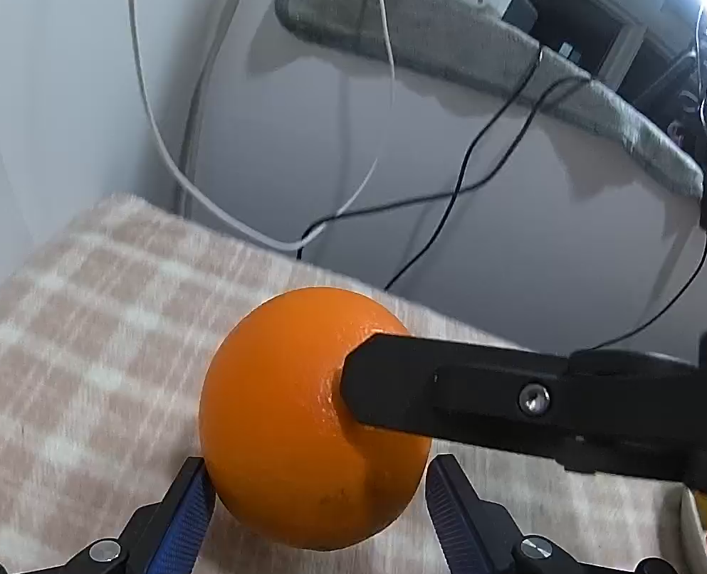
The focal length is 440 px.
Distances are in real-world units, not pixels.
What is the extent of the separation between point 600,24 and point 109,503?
131.7 centimetres

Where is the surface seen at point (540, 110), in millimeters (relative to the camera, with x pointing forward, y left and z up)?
(335, -162, 157)

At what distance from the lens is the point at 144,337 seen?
0.172m

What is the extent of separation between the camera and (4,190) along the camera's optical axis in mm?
144

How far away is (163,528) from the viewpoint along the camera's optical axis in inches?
2.88

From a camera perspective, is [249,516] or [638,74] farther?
[638,74]

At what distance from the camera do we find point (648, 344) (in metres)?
0.465

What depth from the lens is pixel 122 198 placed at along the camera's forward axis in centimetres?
24.2

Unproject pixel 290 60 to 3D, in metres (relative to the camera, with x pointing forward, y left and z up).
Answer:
(0.332, 0.049, 0.193)

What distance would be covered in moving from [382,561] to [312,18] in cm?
35.3

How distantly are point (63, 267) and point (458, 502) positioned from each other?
201mm

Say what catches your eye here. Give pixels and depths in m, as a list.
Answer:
- orange (310, 420): 0.091 m
- pink checked cloth (46, 377): 0.136 m

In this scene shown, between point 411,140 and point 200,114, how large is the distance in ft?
0.619

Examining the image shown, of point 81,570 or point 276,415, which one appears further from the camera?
point 276,415

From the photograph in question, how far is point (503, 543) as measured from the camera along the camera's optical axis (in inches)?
2.87

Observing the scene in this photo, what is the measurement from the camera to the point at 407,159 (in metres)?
0.377

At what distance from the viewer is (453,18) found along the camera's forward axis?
29.8 centimetres
